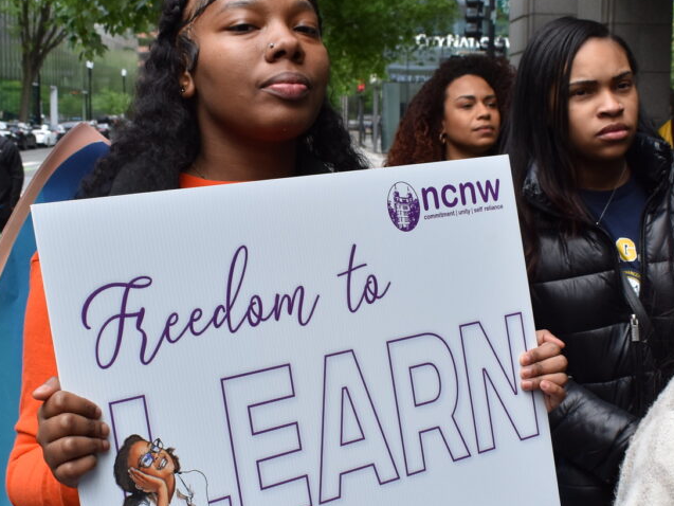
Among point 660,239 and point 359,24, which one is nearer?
point 660,239

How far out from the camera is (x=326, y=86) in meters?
1.88

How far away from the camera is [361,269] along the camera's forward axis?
1679mm

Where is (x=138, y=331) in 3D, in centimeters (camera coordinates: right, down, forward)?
(-31, 12, 149)

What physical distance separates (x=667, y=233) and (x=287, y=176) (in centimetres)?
106

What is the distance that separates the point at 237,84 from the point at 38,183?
547mm

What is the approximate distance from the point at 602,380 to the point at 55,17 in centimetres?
713

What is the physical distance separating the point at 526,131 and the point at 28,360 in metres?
1.54

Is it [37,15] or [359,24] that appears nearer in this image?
[359,24]

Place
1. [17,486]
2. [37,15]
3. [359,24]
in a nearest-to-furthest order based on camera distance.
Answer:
[17,486]
[359,24]
[37,15]

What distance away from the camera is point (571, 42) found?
8.38ft

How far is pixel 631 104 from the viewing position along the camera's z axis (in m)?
2.52

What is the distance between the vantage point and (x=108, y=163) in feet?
6.27

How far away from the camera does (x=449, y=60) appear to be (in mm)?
4651

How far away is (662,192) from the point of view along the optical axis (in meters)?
2.50

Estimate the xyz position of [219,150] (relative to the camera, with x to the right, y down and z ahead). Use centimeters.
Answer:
(-24, -20, 190)

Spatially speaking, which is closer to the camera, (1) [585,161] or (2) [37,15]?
(1) [585,161]

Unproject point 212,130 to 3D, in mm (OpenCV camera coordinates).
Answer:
(-250, -245, 1891)

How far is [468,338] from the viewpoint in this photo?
177 cm

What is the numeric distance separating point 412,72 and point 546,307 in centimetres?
3341

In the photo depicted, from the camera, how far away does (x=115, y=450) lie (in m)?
1.45

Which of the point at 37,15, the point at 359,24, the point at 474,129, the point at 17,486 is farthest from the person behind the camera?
the point at 37,15

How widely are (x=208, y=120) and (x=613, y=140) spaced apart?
1.14 metres
